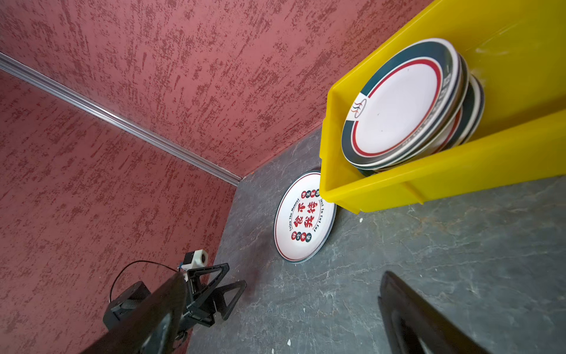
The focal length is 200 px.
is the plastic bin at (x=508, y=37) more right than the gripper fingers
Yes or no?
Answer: Yes
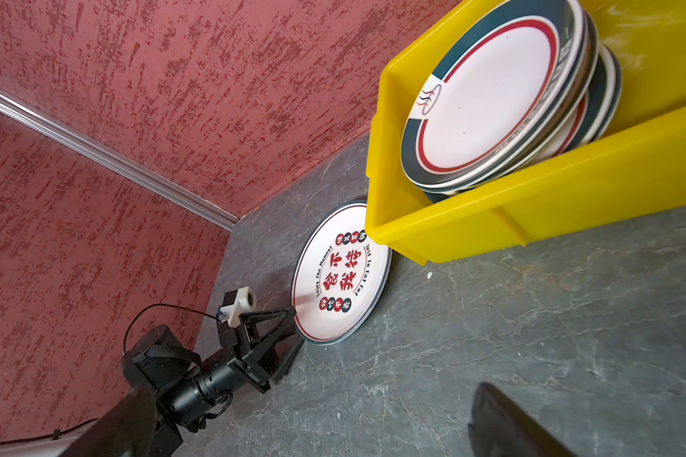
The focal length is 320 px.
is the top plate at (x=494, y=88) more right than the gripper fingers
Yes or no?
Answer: Yes
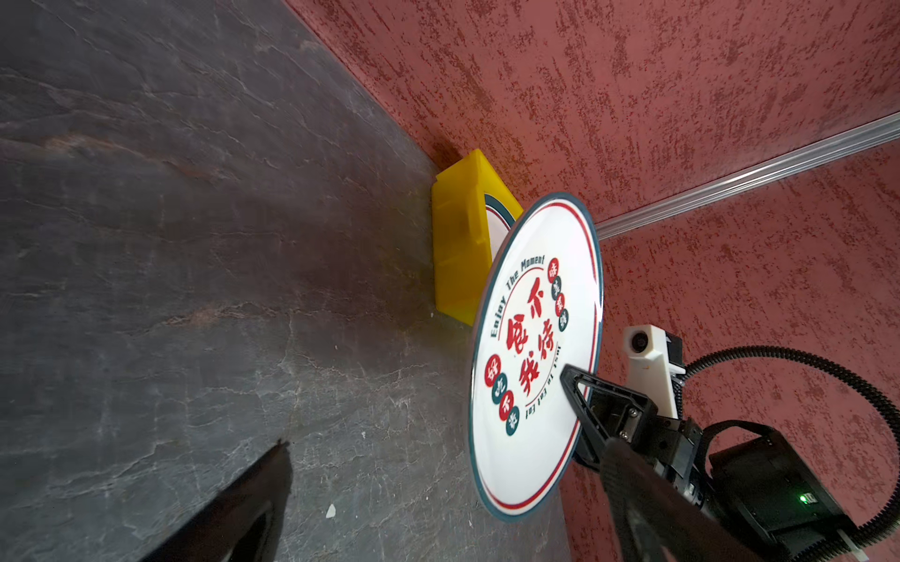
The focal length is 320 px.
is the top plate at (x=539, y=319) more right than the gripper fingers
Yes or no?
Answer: Yes
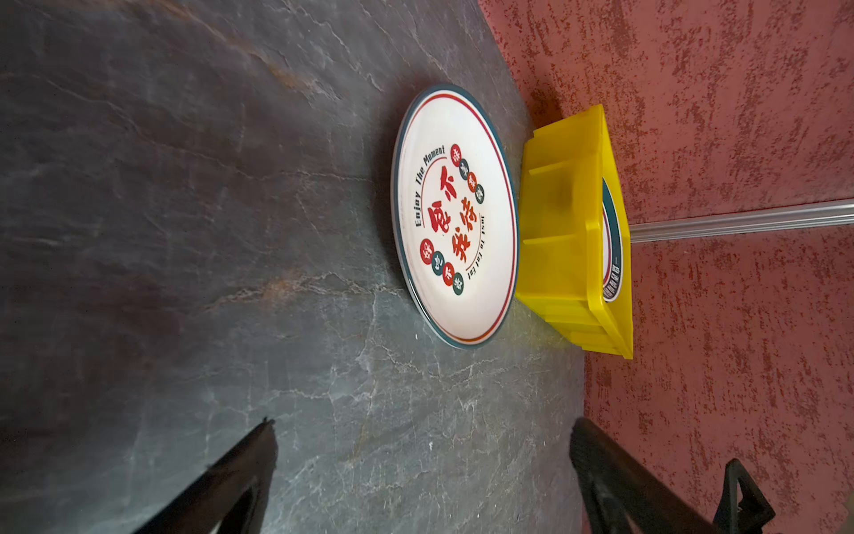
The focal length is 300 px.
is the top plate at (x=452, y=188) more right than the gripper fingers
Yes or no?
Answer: Yes
